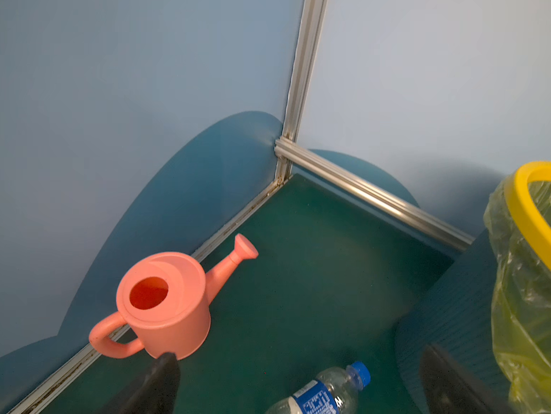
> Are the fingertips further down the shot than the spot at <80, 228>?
yes
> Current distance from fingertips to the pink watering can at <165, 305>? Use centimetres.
22.7 centimetres
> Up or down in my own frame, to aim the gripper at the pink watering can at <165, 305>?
down
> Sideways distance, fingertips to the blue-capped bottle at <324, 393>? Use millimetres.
right: 39 millimetres
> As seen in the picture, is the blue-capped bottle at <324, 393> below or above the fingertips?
below
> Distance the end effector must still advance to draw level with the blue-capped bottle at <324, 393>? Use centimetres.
12.0 centimetres
